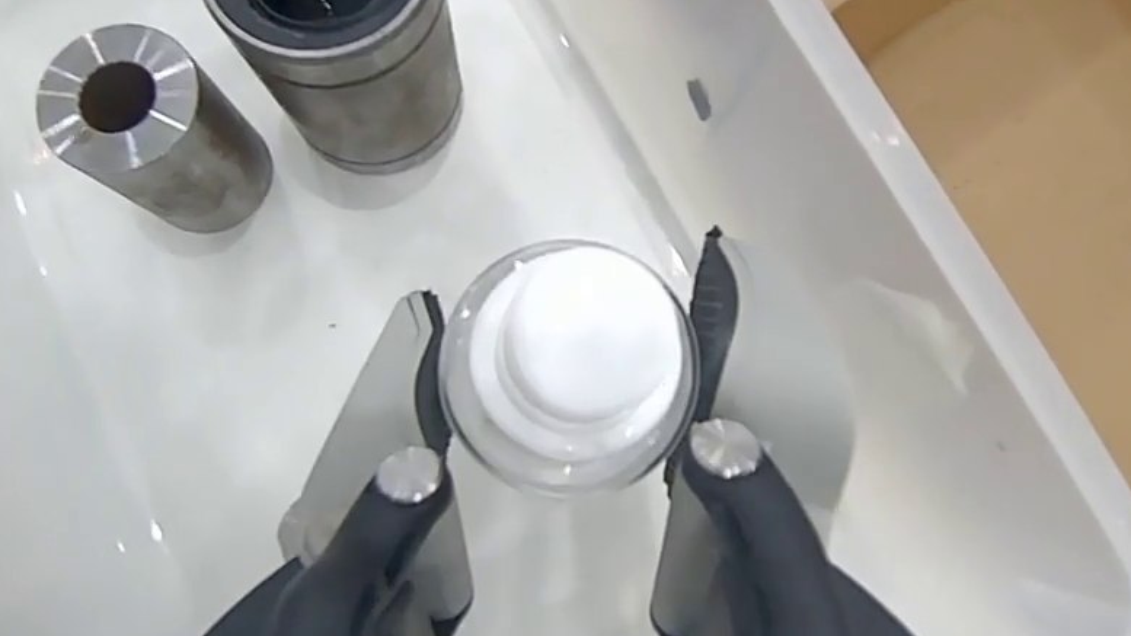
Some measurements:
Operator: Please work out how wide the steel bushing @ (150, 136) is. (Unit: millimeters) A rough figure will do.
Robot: 36
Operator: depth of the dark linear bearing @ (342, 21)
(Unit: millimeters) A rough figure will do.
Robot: 147
